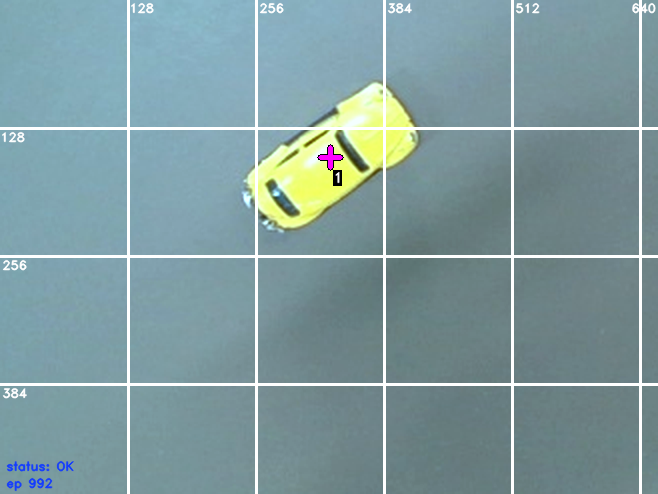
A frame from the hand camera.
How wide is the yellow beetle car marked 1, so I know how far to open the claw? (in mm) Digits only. 43
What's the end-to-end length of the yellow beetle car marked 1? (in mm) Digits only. 110
